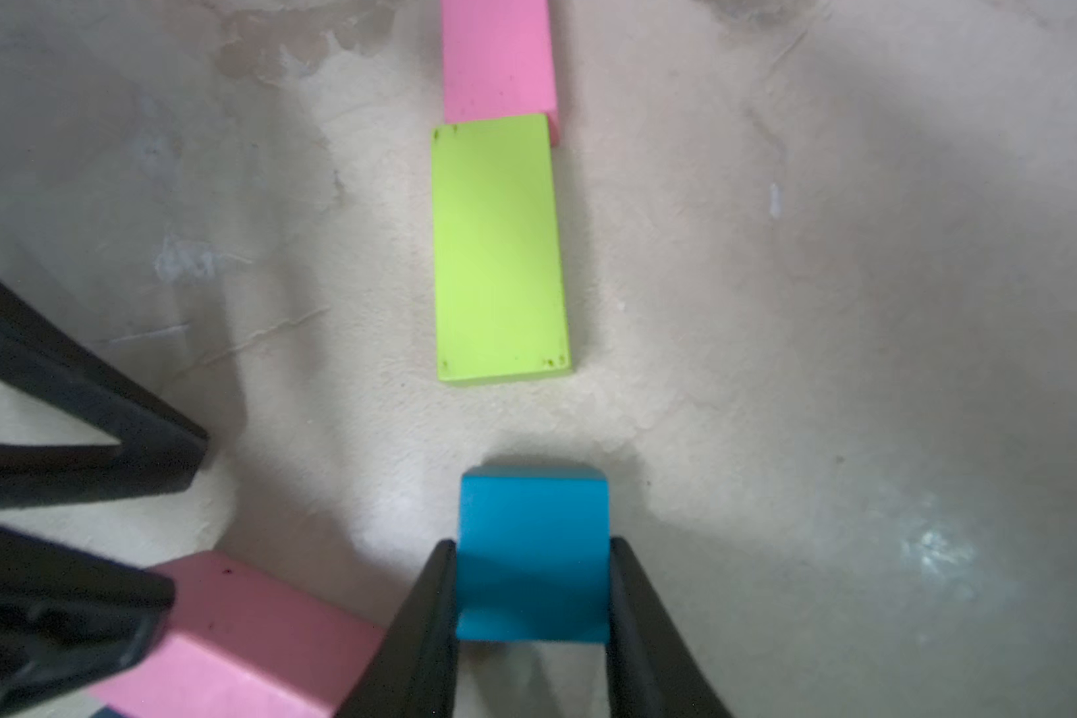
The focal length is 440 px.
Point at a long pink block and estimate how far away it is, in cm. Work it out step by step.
Location: (496, 24)
Endpoints: (442, 37), (550, 34)
Span in the image = √((550 − 442)² + (37 − 34)²) = 108 px
Real span ≈ 2.9 cm
Depth = focal length × real span / span in the image = 440 × 2.9 / 108 = 11.8 cm
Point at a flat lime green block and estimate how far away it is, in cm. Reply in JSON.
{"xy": [499, 246], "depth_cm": 10.4}
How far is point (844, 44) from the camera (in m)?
0.12
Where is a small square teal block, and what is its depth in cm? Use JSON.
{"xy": [533, 509], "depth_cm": 8.9}
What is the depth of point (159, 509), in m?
0.11
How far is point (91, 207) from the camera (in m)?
0.13
